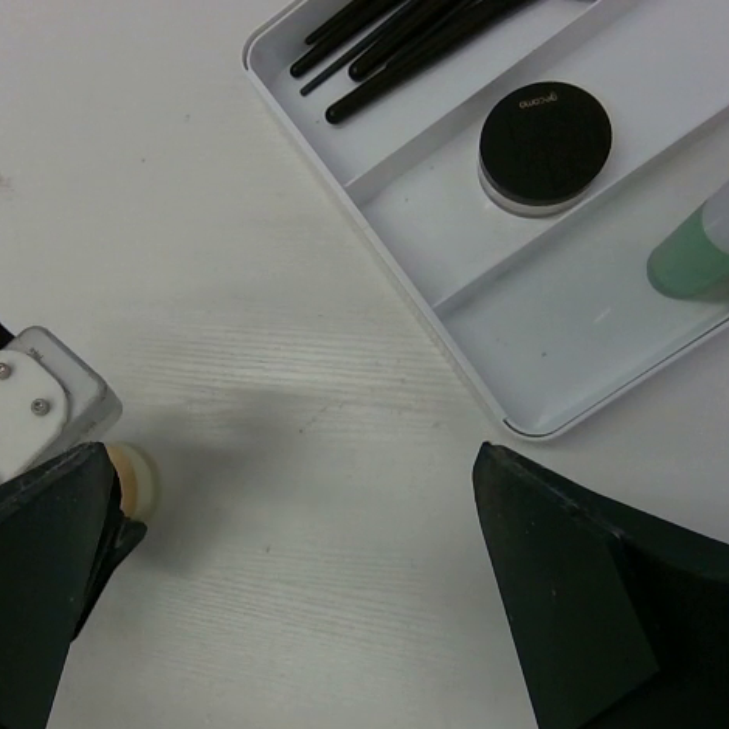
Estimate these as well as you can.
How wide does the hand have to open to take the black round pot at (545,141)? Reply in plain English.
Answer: I'd say 6.0 cm.
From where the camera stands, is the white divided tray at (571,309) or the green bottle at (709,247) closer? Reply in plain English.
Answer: Should be the green bottle.
